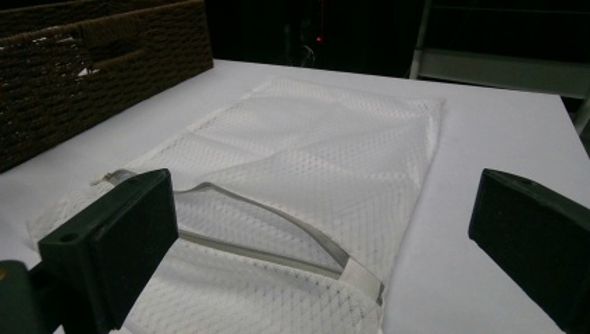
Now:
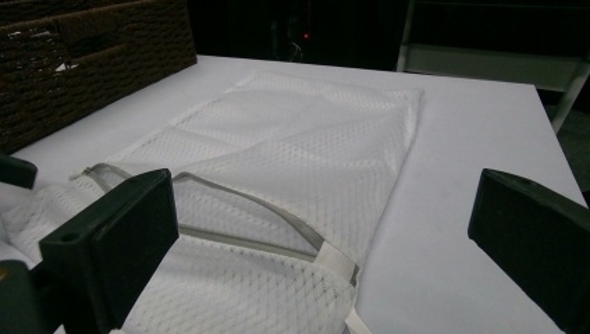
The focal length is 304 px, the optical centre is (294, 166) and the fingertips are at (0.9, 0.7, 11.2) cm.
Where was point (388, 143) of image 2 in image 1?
[410, 154]
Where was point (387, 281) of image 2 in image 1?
[414, 301]
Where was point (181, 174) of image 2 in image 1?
[203, 184]
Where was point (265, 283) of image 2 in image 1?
[288, 299]
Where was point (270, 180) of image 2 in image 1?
[291, 191]
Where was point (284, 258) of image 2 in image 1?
[309, 274]
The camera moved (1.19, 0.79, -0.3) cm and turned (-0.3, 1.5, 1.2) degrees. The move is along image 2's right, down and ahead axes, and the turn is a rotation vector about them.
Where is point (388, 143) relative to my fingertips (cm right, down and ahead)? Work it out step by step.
Match in image 1: (410, 154)
Lens distortion: small
Corrected for the turn = (410, 154) rotated by (0.3, -1.5, -1.2) degrees = (401, 150)
Shift in x = 401 − 388 = 13 px
Pixels from centre = 401 − 294 = 107 px
Depth = (focal length × move right − pixels from centre × move ahead) ÷ shift = (304 × 1.19 − 107 × (-0.3)) ÷ 13 = (361.76 − (-32.1)) ÷ 13 = 393.86 ÷ 13 = 30.3 cm
Right of the camera = (x − centre x) × depth ÷ focal length = (388 − 294) × 30.3 ÷ 304 = 9.4 cm
Down from the camera = (y − centre y) × depth ÷ focal length = (143 − 166) × 30.3 ÷ 304 = -2.3 cm
From the fingertips = (right, down, depth) − fingertips = (9.4, -2.3, 30.3) − (0.9, 0.7, 11.2) = (8.5, -3.0, 19.1) cm
Would closing now pinch that exact spot? no
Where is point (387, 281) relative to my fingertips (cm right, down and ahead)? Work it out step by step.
Match in image 1: (414, 301)
Lens distortion: small
Corrected for the turn = (414, 301) rotated by (0.3, -1.5, -1.2) degrees = (407, 295)
Shift in x = 407 − 387 = 20 px
Pixels from centre = 407 − 294 = 113 px
Depth = (focal length × move right − pixels from centre × move ahead) ÷ shift = (304 × 1.19 − 113 × (-0.3)) ÷ 20 = (361.76 − (-33.9)) ÷ 20 = 395.66 ÷ 20 = 19.8 cm
Right of the camera = (x − centre x) × depth ÷ focal length = (387 − 294) × 19.8 ÷ 304 = 6.1 cm
Down from the camera = (y − centre y) × depth ÷ focal length = (281 − 166) × 19.8 ÷ 304 = 7.5 cm
From the fingertips = (right, down, depth) − fingertips = (6.1, 7.5, 19.8) − (0.9, 0.7, 11.2) = (5.2, 6.8, 8.6) cm
Would closing now pinch that exact spot? no
